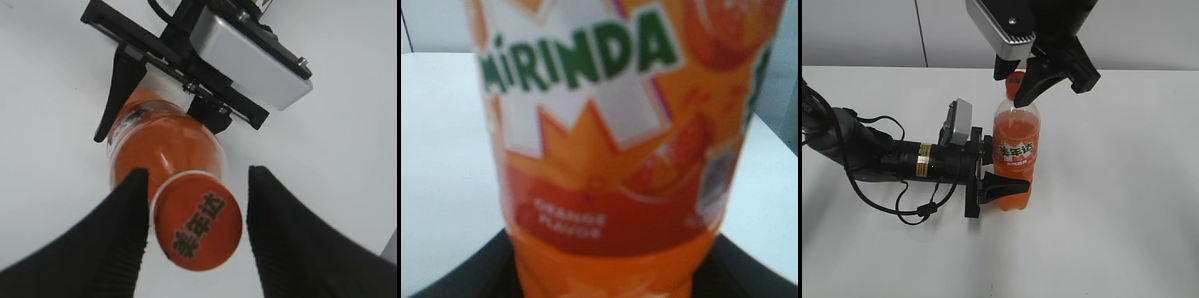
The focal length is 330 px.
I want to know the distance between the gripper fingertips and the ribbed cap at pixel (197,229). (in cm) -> 1.8 cm.
